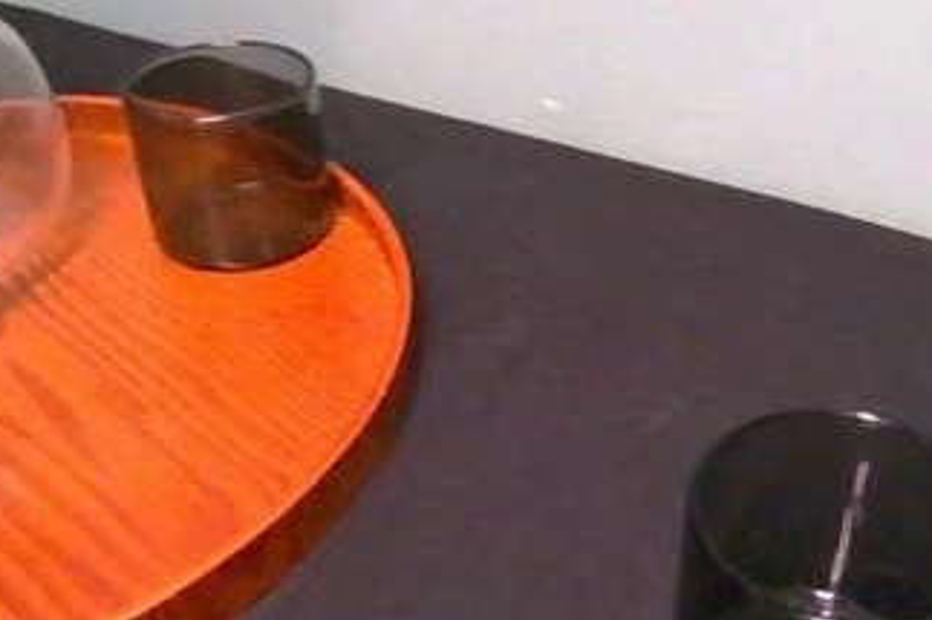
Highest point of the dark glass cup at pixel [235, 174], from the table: 6.2 cm
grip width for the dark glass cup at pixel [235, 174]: 6.3 cm
